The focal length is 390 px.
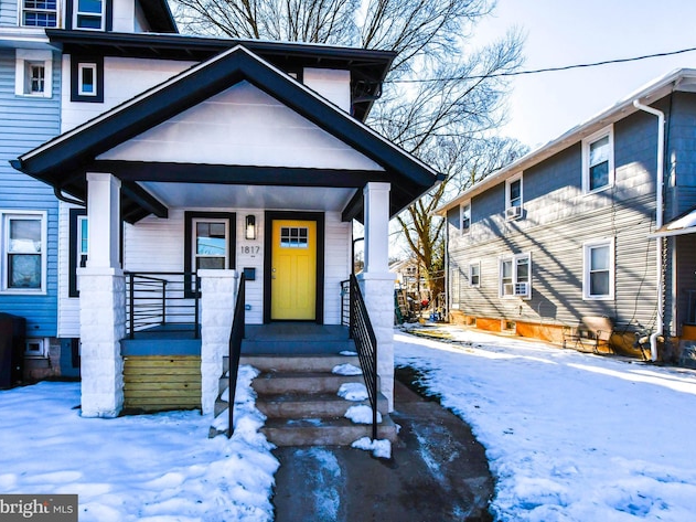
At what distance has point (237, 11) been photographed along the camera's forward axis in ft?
41.7

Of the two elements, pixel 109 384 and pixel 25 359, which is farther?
pixel 25 359

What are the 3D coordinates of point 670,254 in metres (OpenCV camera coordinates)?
(6.26, -0.13, 7.66)

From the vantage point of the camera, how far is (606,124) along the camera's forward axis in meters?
8.92

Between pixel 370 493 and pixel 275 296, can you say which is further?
pixel 275 296

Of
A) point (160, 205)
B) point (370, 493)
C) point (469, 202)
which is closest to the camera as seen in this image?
point (370, 493)

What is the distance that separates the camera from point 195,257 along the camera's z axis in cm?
696

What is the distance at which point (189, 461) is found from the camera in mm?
3400

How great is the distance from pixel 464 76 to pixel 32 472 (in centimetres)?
1516

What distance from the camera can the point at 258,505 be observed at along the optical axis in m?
2.79

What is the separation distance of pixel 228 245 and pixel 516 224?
957 cm

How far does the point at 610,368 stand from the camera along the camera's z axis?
23.7 feet

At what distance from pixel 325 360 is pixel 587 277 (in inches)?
313

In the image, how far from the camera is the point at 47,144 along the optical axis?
444 centimetres

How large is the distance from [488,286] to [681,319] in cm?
702

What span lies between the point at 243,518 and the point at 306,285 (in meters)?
4.71

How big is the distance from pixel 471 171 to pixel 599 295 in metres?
14.7

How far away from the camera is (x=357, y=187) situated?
17.2ft

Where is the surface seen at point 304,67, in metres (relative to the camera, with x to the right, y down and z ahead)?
(-0.77, -3.45, 7.01)

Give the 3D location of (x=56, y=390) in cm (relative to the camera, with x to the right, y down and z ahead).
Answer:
(-454, 201, 610)

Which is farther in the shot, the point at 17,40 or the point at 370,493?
the point at 17,40

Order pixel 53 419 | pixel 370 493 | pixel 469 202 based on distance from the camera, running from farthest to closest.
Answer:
pixel 469 202
pixel 53 419
pixel 370 493

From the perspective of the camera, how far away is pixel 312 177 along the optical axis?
16.7 ft
